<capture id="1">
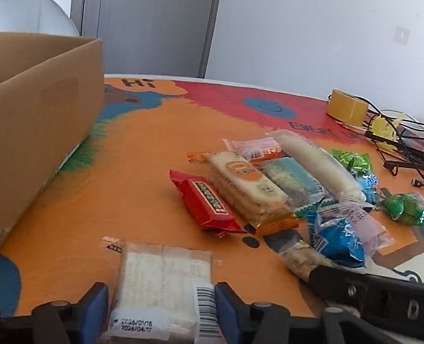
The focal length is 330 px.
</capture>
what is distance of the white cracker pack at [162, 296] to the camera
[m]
around 0.132 m
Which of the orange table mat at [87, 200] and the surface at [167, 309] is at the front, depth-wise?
the surface at [167, 309]
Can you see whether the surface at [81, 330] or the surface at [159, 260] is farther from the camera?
the surface at [159, 260]
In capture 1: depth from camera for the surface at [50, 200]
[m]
around 0.219 m
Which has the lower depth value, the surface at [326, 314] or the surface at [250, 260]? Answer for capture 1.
the surface at [326, 314]
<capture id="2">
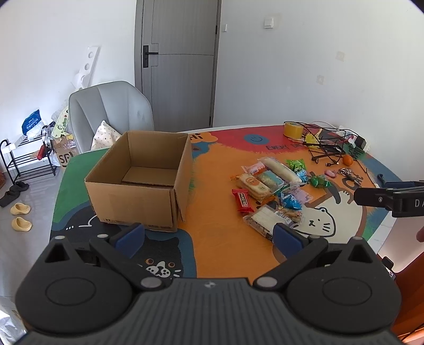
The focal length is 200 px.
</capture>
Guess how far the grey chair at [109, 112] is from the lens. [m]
around 0.895 m
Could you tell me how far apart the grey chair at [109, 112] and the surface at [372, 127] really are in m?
around 1.331 m
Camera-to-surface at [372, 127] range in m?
around 0.685 m
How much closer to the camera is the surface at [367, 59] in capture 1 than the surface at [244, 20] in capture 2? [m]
0.328 m
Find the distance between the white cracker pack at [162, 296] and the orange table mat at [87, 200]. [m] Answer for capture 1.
around 0.125 m
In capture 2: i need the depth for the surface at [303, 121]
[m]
around 1.102 m
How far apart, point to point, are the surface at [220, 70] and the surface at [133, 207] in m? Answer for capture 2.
around 1.993 m
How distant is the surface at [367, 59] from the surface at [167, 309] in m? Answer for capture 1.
around 1.103 m
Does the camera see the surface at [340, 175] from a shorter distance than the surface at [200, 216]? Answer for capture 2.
no
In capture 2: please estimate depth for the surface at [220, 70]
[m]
around 1.877 m
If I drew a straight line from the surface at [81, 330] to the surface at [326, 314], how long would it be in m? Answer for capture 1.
around 0.077 m
